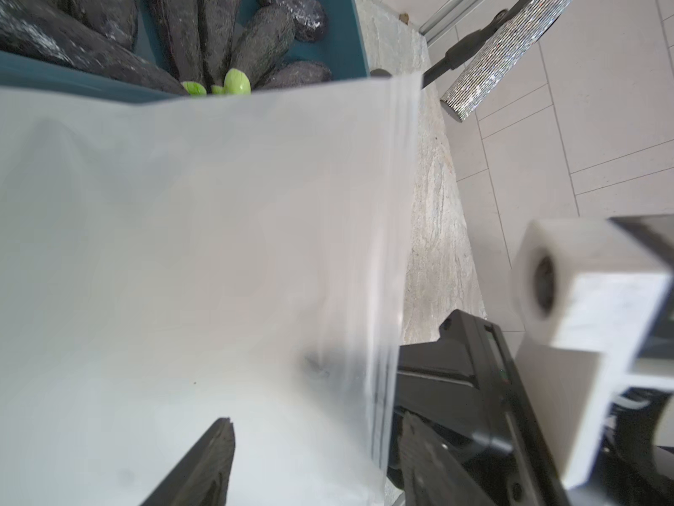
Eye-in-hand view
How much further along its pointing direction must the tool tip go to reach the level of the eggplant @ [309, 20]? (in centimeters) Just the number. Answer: 37.0
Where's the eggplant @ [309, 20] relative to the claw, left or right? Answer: left
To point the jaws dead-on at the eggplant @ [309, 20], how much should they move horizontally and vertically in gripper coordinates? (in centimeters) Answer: left 1.1, up 18.2
